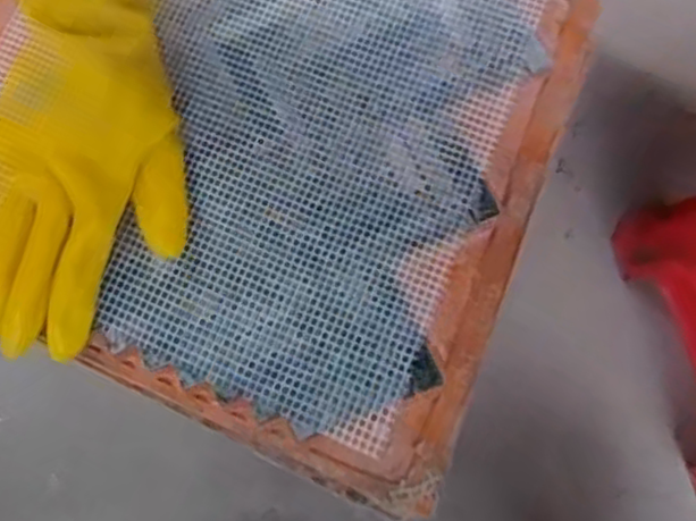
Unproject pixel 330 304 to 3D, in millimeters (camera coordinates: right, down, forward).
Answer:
(-12, 21, 403)

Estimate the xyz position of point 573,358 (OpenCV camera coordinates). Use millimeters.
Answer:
(228, 96, 890)

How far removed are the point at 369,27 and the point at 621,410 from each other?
1.880 ft

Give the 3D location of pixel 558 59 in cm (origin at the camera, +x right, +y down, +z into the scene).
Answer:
(11.5, -11.6, 44.8)

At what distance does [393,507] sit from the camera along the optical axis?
38.6 cm

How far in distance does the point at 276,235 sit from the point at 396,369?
0.295 ft

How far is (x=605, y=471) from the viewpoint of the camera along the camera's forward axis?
2.726ft

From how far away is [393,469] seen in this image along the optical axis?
1.292ft

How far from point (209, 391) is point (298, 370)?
1.80 inches

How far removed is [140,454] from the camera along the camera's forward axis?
2.557 feet

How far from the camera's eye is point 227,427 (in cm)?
38.9

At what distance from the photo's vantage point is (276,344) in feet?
1.296

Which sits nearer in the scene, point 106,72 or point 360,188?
point 106,72

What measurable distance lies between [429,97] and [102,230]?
0.195 metres

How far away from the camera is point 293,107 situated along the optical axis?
0.419 m

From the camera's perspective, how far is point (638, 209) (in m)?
0.863

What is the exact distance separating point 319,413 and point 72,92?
0.201 m

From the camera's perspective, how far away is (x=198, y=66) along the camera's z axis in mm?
417

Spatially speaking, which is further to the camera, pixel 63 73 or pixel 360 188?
pixel 360 188

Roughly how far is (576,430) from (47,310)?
2.067 feet

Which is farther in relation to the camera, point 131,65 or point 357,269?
point 357,269
